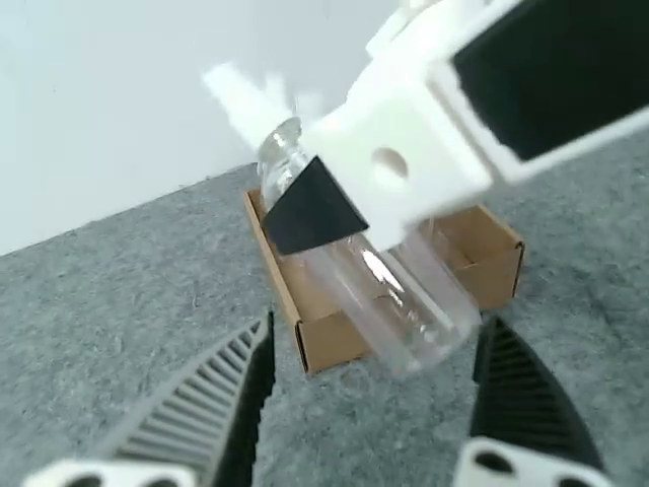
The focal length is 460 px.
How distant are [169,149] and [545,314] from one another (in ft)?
1.164

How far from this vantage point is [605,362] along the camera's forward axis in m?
0.247

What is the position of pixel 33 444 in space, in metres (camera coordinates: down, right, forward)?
(0.113, -0.167, 0.264)

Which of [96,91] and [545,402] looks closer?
[545,402]

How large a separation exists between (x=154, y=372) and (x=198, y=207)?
0.594ft

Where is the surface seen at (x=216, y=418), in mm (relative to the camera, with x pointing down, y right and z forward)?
(32, -20, 86)

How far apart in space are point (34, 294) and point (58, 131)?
13.9cm

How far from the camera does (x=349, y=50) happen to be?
46.3cm

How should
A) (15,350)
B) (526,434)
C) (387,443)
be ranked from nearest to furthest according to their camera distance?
(526,434) < (387,443) < (15,350)

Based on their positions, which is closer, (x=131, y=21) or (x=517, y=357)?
(x=517, y=357)

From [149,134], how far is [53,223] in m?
0.124

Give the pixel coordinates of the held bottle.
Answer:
[406, 294]

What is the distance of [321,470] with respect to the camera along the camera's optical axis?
0.750ft

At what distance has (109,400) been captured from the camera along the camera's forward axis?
27.6 cm

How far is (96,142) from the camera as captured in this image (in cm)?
41.1

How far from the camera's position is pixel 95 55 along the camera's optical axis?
0.370 metres

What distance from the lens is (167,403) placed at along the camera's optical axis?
0.291ft

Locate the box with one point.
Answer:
(335, 340)

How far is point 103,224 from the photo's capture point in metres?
0.430
